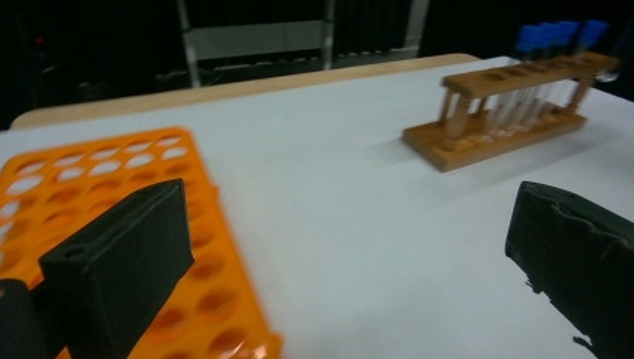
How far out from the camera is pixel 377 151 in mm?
344

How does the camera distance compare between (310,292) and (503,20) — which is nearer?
(310,292)

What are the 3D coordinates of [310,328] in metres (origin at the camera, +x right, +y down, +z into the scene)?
(-0.004, 0.087, 0.190)

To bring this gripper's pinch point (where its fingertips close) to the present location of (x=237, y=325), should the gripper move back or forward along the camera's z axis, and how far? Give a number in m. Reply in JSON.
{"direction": "forward", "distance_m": 0.027}

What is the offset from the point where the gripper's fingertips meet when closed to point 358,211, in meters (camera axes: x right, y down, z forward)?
(0.024, 0.019, 0.158)

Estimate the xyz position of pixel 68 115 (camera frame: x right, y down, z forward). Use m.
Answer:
(-0.319, -0.082, 0.412)

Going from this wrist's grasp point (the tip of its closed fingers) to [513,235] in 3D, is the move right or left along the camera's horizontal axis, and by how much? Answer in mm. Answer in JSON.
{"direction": "right", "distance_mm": 42}

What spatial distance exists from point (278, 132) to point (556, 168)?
299 mm

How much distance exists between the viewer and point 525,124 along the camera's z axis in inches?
14.55

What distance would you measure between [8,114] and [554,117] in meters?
1.571

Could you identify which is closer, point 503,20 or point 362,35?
point 503,20

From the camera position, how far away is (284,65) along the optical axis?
2295mm

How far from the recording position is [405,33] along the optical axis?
260.5 centimetres

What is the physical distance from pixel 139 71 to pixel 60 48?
499mm

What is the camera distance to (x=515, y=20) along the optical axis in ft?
3.542

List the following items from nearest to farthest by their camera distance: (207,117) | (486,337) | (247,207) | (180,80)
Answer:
(486,337) < (247,207) < (207,117) < (180,80)

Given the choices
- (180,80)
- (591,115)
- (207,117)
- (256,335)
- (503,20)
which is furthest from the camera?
(180,80)

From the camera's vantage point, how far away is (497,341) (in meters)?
0.189

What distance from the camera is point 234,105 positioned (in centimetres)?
41.4

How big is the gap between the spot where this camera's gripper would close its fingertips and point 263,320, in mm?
71

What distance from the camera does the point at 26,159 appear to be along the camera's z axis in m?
0.227

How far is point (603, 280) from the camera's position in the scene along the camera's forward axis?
2.44 inches

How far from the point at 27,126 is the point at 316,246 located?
0.393 m

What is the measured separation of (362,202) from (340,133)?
11.6cm

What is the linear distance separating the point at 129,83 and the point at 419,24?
2202 millimetres

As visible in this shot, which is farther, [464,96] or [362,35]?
[362,35]

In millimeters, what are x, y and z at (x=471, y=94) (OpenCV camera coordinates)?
(129, -71, 270)
